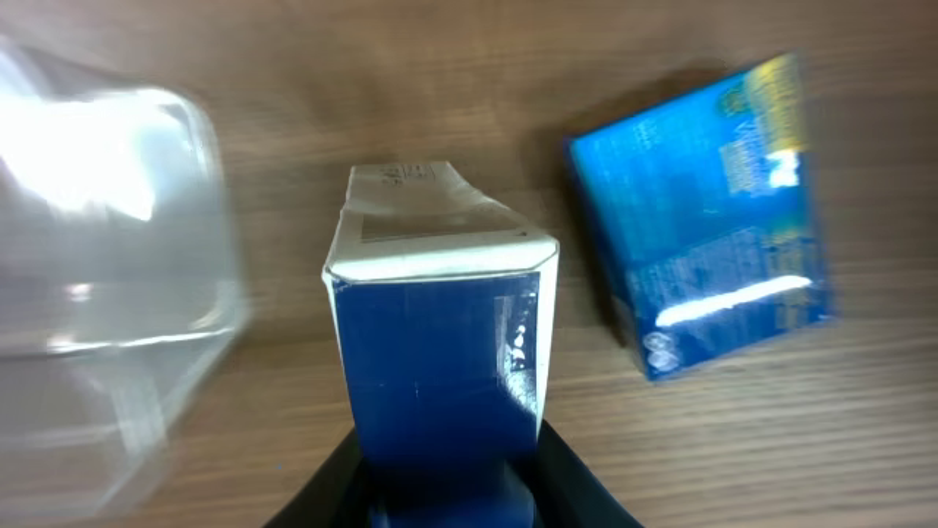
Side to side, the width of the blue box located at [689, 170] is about eighty-three millimetres.
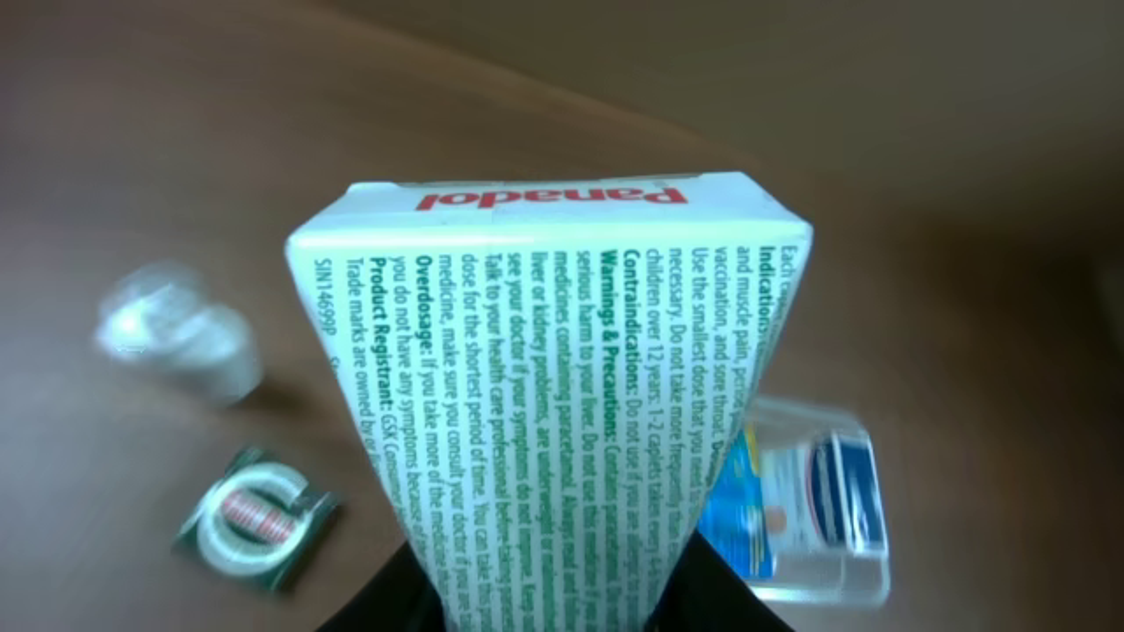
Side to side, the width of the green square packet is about sixty-six millimetres.
